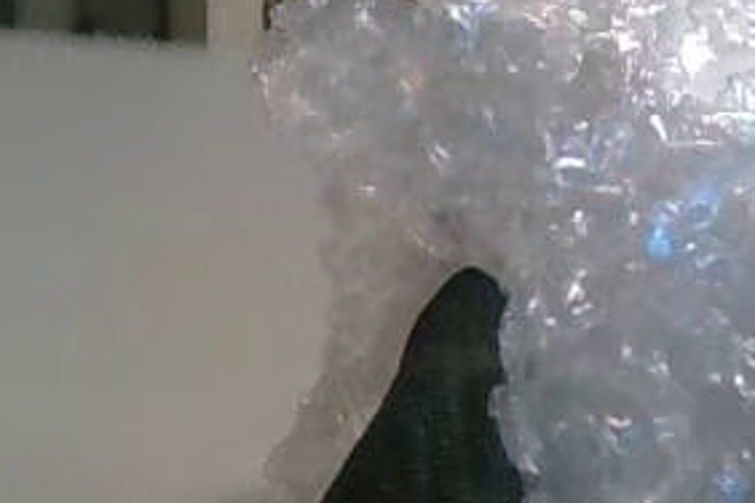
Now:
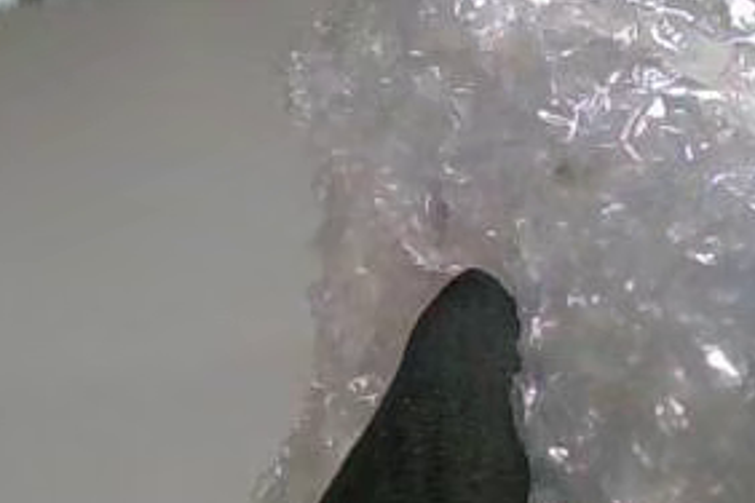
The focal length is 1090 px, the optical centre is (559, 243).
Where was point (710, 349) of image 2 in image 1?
moved
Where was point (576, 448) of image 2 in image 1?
moved
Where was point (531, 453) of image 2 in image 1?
moved
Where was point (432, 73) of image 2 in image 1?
moved
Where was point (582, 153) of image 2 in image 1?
moved
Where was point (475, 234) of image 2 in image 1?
moved
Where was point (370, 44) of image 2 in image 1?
moved
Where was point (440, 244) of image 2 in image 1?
moved
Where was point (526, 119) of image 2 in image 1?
moved
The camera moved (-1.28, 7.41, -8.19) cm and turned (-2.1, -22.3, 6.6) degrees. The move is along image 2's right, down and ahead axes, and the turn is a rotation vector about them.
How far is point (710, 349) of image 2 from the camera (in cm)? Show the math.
In image 1: it moved, so can't triangulate
Depth ~ 7.8 cm
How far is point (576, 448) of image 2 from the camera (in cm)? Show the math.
In image 1: it moved, so can't triangulate
Depth ~ 7.5 cm
